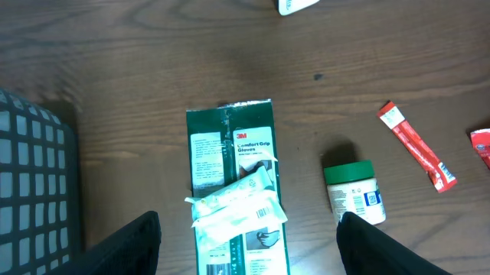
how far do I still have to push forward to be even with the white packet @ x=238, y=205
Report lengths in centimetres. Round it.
20
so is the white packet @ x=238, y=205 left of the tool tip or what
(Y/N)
Y.
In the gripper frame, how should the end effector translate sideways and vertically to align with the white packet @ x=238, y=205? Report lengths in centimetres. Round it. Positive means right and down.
-1, 17
